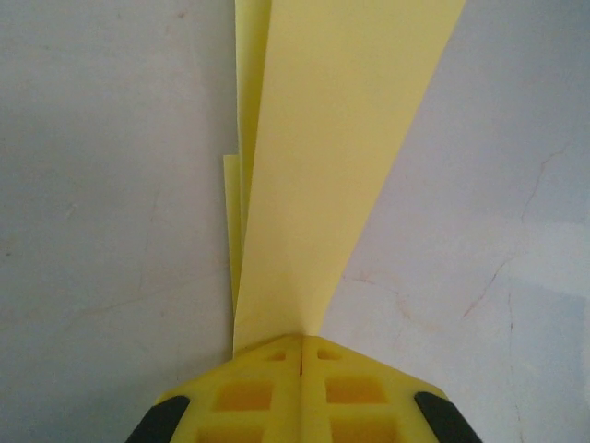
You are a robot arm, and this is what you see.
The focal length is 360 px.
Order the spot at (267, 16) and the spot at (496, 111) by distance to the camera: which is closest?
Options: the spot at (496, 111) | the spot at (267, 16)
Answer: the spot at (267, 16)
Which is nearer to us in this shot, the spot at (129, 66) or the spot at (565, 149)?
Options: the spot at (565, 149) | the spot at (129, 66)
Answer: the spot at (129, 66)
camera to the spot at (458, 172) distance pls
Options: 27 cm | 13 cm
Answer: 13 cm
